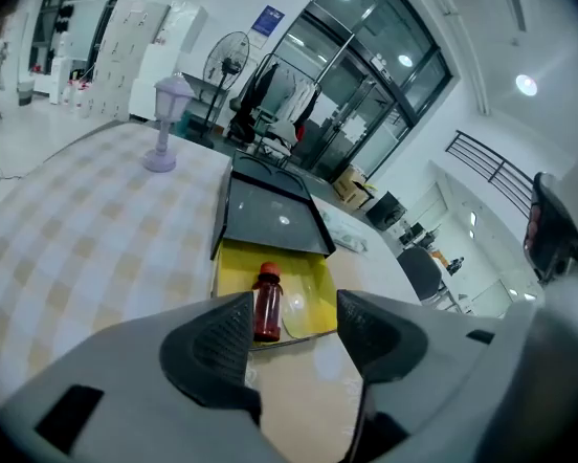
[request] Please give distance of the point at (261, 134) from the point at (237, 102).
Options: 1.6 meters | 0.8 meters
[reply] 0.8 meters
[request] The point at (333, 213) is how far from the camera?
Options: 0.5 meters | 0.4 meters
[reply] 0.5 meters
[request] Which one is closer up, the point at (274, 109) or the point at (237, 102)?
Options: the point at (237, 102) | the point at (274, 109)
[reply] the point at (237, 102)
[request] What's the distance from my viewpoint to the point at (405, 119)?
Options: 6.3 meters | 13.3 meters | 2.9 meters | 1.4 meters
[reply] 2.9 meters
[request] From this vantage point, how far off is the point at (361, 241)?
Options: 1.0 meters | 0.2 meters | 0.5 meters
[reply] 0.5 meters
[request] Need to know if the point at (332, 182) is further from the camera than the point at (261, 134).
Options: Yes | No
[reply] Yes
